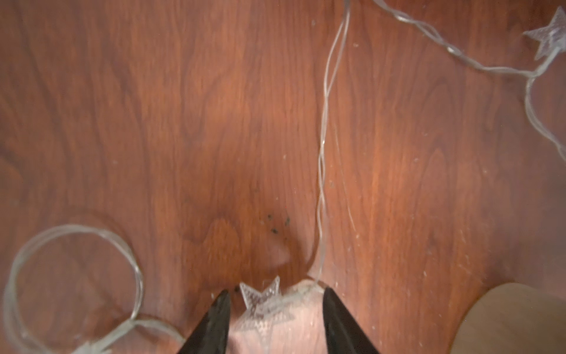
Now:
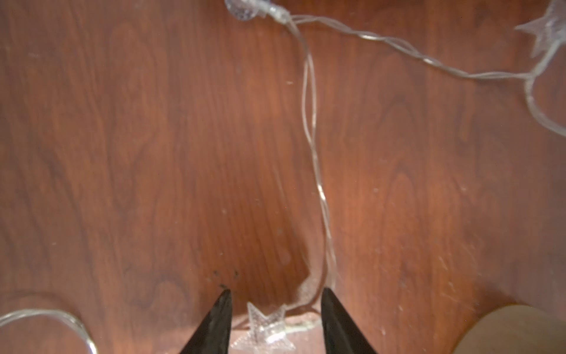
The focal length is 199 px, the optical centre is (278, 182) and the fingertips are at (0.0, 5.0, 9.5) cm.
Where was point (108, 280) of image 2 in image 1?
[164, 209]
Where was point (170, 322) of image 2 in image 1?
[220, 261]
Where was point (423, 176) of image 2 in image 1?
[455, 154]
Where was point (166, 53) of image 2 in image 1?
out of view
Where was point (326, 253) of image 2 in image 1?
[370, 211]
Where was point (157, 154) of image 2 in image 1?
[230, 88]
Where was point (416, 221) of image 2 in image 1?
[445, 195]
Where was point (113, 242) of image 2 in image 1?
[175, 171]
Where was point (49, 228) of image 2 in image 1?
[111, 145]
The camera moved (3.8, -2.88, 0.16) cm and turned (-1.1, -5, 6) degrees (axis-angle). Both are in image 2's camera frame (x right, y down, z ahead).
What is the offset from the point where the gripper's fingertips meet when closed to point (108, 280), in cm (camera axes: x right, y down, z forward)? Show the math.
Match in image 1: (164, 209)
Lens distortion: small
Corrected for the turn = (164, 209) rotated by (1.1, 5, -6) degrees = (189, 214)
Shift in x = 189 - 108 = 81 px
Pixels from centre = 189 - 278 = -89 px
Depth = (focal length * move right - pixels from centre * move ahead) / shift = (199 * 3.8 - (-89) * 0.16) / 81 = (756.2 - (-14.24)) / 81 = 770.44 / 81 = 9.5 cm
Right of the camera: about -8.2 cm
Down from the camera: about 4.4 cm
Offset = (right, down, depth) - fingertips = (-8.2, 4.4, 9.5) - (0.0, 5.0, 9.5) = (-8.2, -0.6, 0.0) cm
Between the fingers? no
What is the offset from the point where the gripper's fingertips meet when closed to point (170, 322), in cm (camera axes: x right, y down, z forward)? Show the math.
Match in image 1: (220, 261)
Lens distortion: small
Corrected for the turn = (220, 261) rotated by (1.1, 5, -6) degrees = (247, 260)
Shift in x = 247 - 170 = 77 px
Pixels from centre = 247 - 278 = -31 px
Depth = (focal length * move right - pixels from centre * move ahead) / shift = (199 * 3.8 - (-31) * 0.16) / 77 = (756.2 - (-4.96)) / 77 = 761.16 / 77 = 9.9 cm
Right of the camera: about -5.4 cm
Down from the camera: about 6.5 cm
Offset = (right, down, depth) - fingertips = (-5.4, 6.5, 9.9) - (0.0, 5.0, 9.5) = (-5.4, 1.5, 0.4) cm
Between the fingers? no
